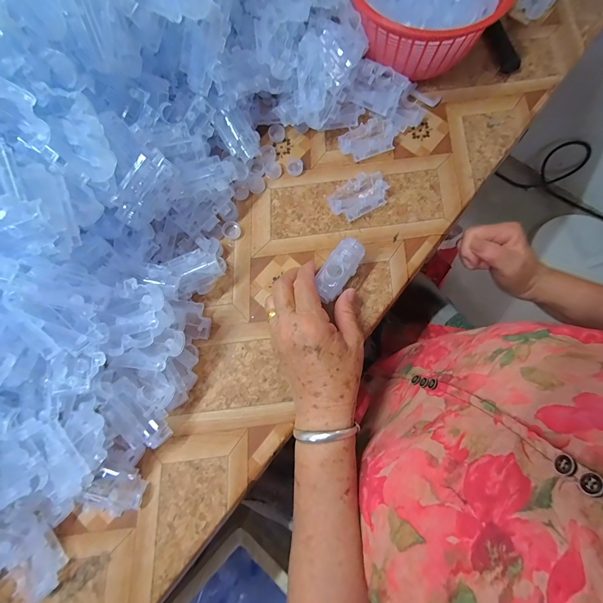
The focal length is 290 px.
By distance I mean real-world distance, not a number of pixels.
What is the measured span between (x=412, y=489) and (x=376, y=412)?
0.112 meters

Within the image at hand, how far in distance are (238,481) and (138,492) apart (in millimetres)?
93

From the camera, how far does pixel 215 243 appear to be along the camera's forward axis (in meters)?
0.327

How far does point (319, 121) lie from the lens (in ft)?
1.119

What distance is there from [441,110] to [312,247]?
10.07 inches

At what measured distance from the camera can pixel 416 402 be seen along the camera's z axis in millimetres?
286

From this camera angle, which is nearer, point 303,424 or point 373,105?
point 303,424

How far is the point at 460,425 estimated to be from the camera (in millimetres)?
233

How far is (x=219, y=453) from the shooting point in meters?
0.290

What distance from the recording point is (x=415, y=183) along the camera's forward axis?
1.168ft

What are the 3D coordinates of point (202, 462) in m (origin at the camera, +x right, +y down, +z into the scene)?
(-0.097, 0.158, 0.288)

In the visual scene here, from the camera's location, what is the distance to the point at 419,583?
17.6 cm

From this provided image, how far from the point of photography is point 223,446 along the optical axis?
292 millimetres

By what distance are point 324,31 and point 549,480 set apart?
1.503 feet

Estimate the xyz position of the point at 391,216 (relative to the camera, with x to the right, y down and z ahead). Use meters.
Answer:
(0.106, -0.100, 0.346)

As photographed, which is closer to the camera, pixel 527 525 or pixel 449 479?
pixel 527 525

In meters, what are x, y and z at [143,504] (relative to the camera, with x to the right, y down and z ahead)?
(-0.149, 0.191, 0.278)

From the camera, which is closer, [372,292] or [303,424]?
[303,424]

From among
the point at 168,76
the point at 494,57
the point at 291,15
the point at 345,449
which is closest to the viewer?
the point at 345,449

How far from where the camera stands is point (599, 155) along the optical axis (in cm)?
103.2

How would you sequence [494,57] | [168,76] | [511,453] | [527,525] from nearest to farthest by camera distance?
[527,525] → [511,453] → [168,76] → [494,57]

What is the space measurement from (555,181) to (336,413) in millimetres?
1458

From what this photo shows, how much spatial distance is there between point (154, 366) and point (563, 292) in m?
0.438
